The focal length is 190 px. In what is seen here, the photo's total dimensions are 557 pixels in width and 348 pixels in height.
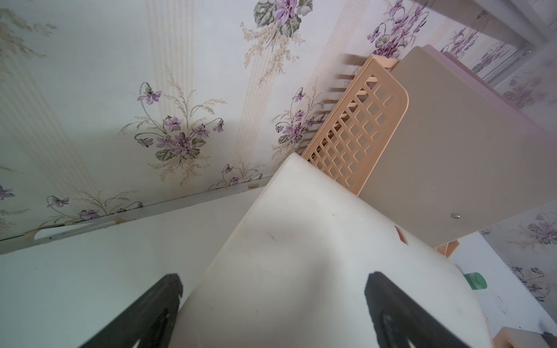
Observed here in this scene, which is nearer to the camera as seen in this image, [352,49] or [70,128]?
[70,128]

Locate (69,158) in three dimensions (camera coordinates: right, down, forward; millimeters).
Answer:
(-240, -14, 227)

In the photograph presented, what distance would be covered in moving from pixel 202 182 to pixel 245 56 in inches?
9.02

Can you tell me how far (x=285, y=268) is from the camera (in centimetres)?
11.0

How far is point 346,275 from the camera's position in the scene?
12.0 centimetres

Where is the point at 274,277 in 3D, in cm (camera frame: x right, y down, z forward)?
(0.0, 5.3, 10.5)

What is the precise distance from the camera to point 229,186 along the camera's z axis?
42.0 centimetres

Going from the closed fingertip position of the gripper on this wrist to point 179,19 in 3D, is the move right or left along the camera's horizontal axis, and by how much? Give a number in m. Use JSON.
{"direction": "left", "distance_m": 0.087}

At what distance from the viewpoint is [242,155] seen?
0.371 metres

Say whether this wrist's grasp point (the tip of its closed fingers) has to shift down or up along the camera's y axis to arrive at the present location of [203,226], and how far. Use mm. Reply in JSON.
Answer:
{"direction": "down", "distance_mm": 39}

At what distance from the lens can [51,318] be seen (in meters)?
0.228

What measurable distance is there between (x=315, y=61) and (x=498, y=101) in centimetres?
23.8

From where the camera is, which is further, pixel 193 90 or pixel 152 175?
pixel 152 175

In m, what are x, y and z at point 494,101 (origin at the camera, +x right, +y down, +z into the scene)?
(0.271, -0.081, 0.241)

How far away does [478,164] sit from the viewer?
250mm

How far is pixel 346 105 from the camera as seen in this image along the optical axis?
317 millimetres

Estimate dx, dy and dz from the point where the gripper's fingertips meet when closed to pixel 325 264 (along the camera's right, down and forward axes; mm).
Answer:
(31, 3, 24)

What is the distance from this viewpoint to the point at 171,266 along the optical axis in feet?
0.967

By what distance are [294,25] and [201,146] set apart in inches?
7.93

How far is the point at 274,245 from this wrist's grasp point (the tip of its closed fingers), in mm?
23

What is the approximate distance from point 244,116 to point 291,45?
4.34 inches

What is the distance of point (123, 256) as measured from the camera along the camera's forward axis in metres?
0.281

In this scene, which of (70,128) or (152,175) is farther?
(152,175)

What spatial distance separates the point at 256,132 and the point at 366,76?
0.611ft

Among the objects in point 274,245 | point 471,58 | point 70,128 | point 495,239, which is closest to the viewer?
point 274,245

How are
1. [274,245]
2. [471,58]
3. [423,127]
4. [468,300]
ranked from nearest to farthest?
[274,245] < [468,300] < [423,127] < [471,58]

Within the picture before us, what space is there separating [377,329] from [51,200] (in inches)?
14.92
